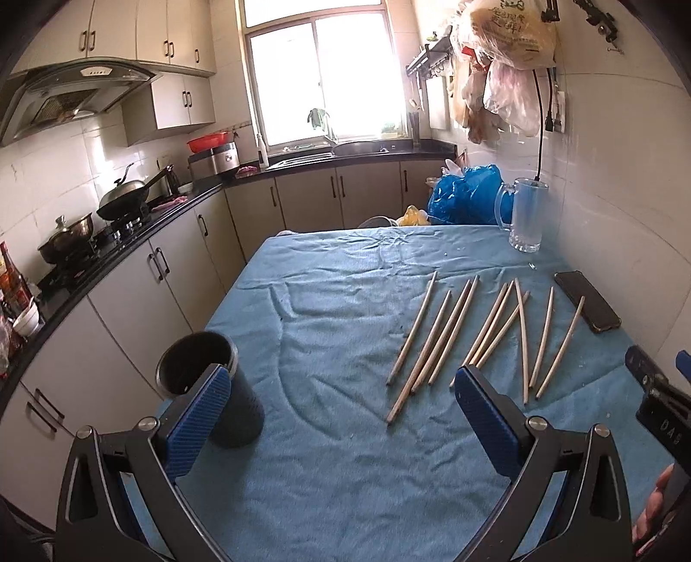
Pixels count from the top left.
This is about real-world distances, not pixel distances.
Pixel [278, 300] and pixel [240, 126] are 196.9 cm apart.
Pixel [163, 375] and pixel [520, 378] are 37.8 cm apart.
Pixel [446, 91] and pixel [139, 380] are 204.7 cm apart.
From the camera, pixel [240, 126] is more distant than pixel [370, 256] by 118.9 cm.
